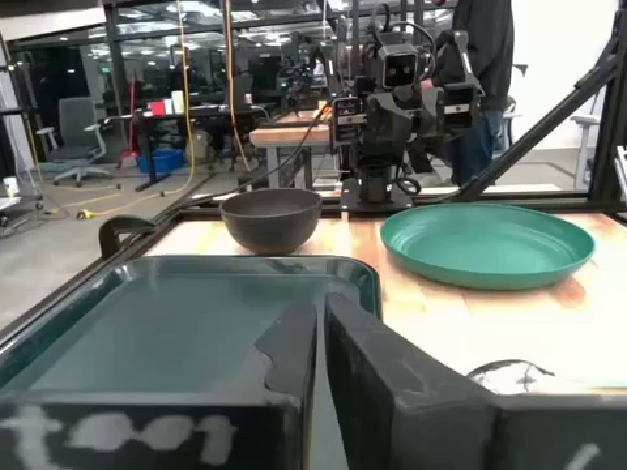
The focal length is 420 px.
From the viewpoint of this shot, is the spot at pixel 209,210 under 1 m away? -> Yes
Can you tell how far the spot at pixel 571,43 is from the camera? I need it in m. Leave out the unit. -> 3.681
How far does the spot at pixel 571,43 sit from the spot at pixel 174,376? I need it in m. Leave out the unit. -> 4.372
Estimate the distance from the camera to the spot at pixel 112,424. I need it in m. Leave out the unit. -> 0.034
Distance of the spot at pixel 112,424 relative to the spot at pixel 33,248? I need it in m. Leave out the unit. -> 3.947
